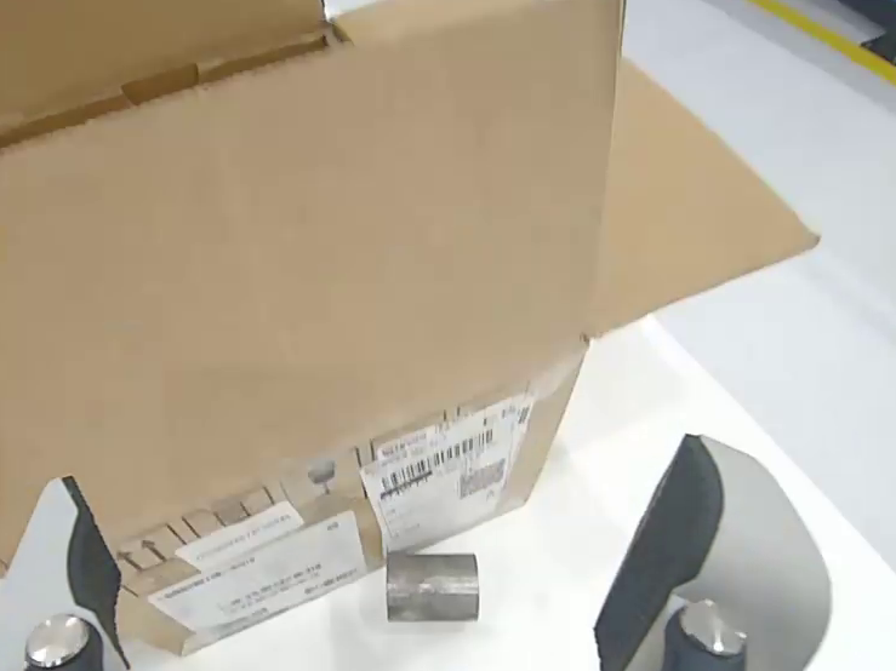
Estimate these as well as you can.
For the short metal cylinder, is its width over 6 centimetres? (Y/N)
N.

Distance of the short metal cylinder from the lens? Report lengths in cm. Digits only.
31.0

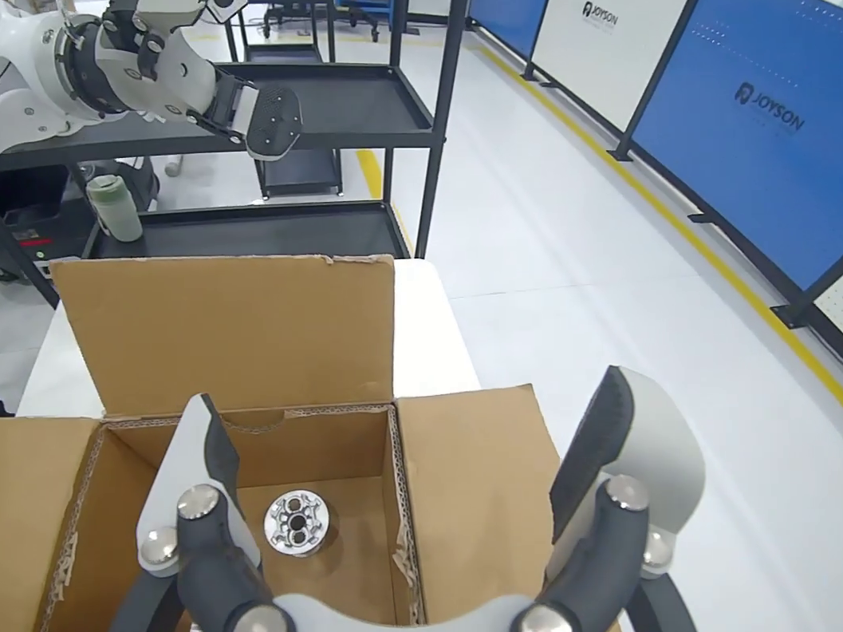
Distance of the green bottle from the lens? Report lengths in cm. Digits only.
86.0

